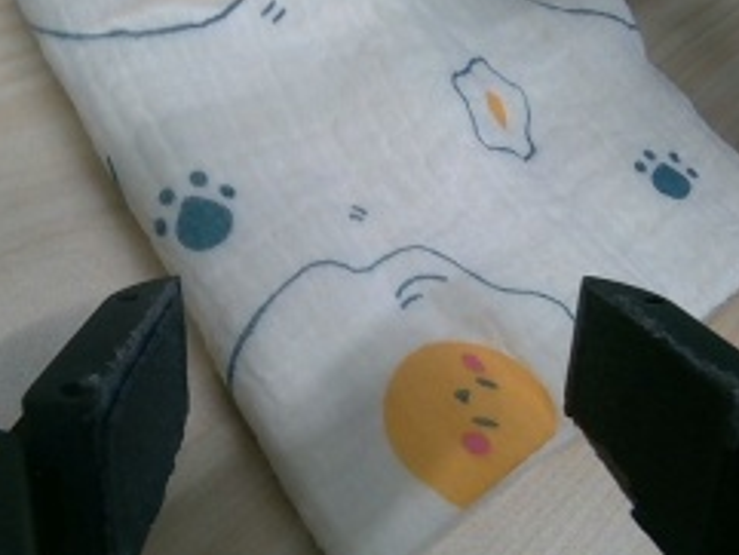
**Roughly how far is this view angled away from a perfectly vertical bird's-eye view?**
approximately 33 deg

